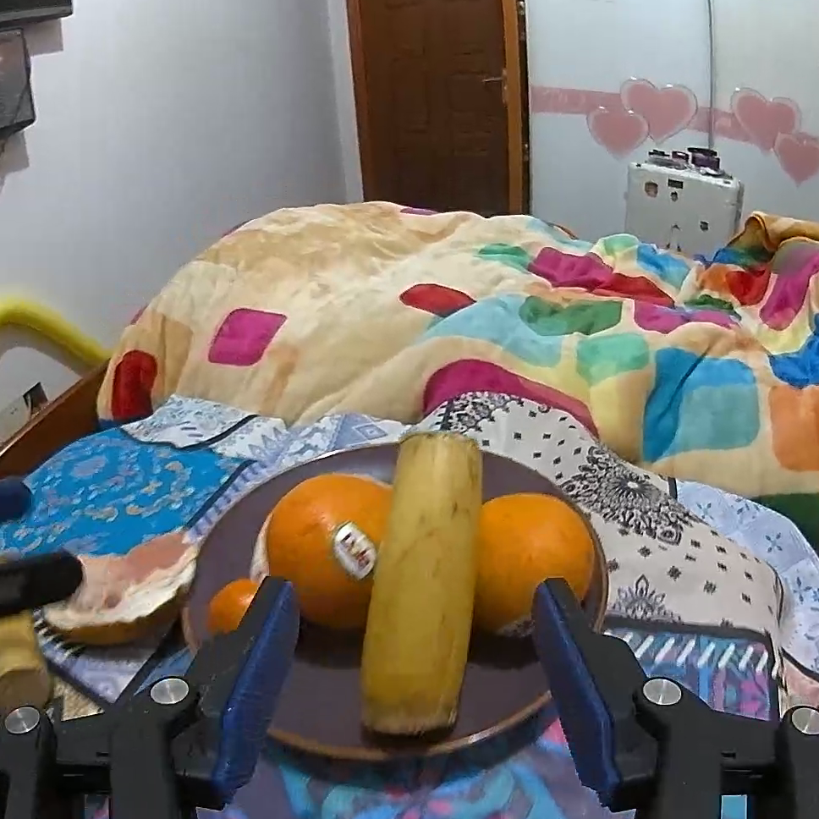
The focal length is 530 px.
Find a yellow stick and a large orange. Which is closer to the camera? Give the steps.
Yellow stick: pixel (423, 580), depth ~ 16.4 cm
Large orange: pixel (326, 555), depth ~ 18.9 cm
Comparison: 16.4 < 18.9
Closer to the camera: yellow stick
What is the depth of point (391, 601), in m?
0.165
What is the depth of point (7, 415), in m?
1.038
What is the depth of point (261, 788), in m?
0.163
